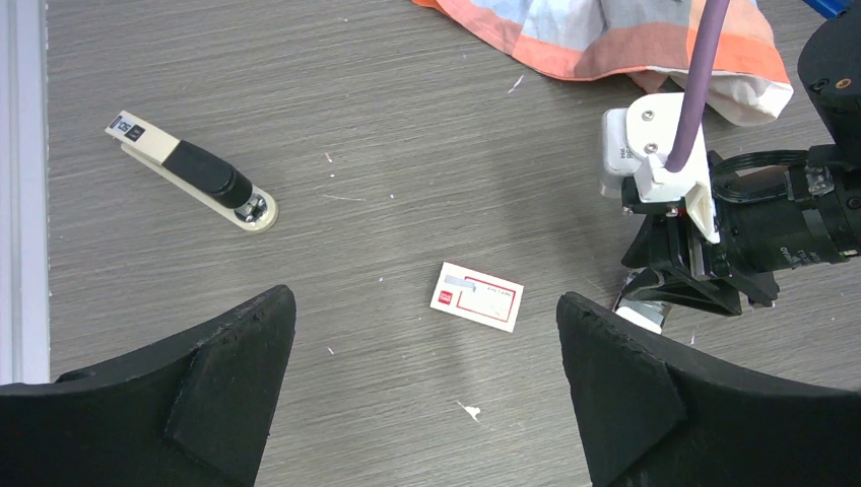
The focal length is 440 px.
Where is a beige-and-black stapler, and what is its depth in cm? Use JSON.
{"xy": [193, 186], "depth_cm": 31.0}
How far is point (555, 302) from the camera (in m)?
0.362
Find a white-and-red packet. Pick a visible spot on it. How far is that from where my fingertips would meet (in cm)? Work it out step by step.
Where the fingertips would meet: pixel (423, 299), depth ≈ 14.9 cm
White-and-red packet: pixel (477, 296), depth ≈ 34.9 cm
Ahead = object depth - fingertip depth = 34.9 - 14.9 = 20.0 cm
Right of the fingertips ≈ 4.0 cm
Down from the fingertips ≈ 2.2 cm
Straight-line distance = √(ahead² + right² + down²) = √(20.0² + 4.0² + 2.2²) = 20.5 cm
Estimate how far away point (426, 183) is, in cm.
38.3
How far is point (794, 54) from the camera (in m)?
0.422
